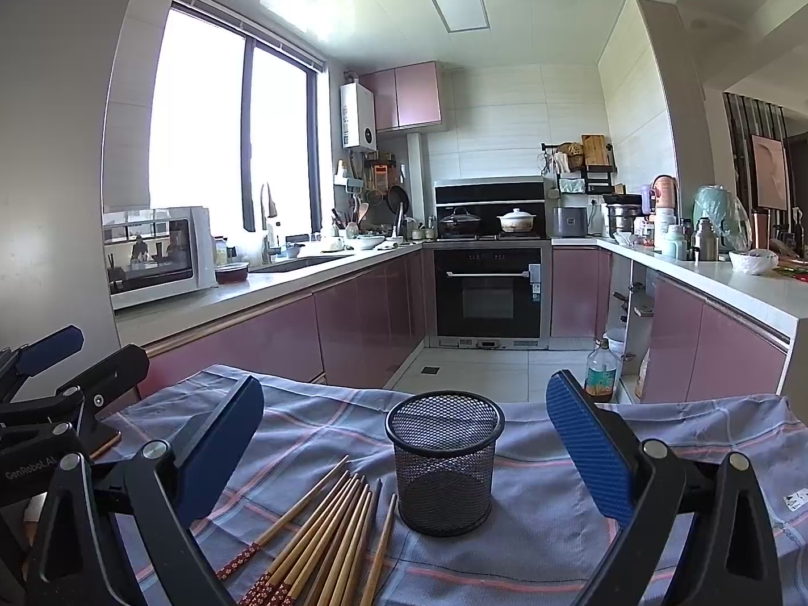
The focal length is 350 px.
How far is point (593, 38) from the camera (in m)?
1.814
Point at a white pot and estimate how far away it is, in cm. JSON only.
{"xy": [513, 222], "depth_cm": 240.2}
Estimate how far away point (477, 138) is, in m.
2.754
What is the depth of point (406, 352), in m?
2.244
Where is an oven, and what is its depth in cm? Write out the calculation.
Position in the image: (493, 291)
Endpoints: (427, 294), (550, 294)
Apparent span = 550 - 427 = 123 px
Actual span: about 88.3 cm
Distance = focal length * actual span / apparent span = 350 * 88.3 / 123 = 251.3 cm
